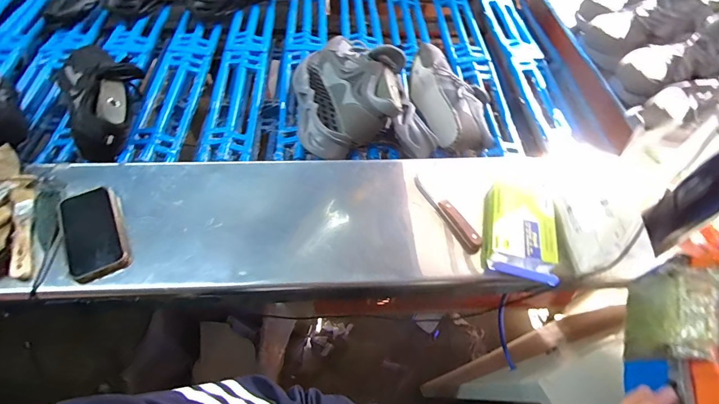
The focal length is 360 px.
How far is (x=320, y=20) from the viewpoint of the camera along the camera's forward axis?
39.38 inches

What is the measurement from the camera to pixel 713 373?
1.113 feet

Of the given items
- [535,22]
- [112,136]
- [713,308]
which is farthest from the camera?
[535,22]

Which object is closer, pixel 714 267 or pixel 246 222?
pixel 714 267

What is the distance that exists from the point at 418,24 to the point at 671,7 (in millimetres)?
558

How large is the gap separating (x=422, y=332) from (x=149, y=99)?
38.88 inches

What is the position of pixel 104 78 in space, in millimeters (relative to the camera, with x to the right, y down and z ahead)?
(-451, -218, 642)

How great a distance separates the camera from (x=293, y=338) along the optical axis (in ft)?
3.554

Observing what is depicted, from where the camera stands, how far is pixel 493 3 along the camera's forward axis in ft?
3.481

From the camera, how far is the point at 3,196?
21.06 inches

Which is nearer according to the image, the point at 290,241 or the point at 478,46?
the point at 290,241

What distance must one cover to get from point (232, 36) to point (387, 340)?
99.8 cm

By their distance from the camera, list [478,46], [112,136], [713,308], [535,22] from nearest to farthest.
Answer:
1. [713,308]
2. [112,136]
3. [478,46]
4. [535,22]

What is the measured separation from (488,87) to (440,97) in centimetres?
22.3

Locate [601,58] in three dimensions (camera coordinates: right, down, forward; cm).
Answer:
(52.9, -31.5, 79.4)

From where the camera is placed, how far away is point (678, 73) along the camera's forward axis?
2.244ft

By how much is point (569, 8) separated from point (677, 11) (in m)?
0.377

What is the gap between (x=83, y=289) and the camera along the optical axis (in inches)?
19.10

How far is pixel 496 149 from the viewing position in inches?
29.89

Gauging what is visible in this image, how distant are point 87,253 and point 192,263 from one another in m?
0.135

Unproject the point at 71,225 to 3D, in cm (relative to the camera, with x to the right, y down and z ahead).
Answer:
(-41.7, 3.4, 52.6)

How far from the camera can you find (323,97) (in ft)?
2.542
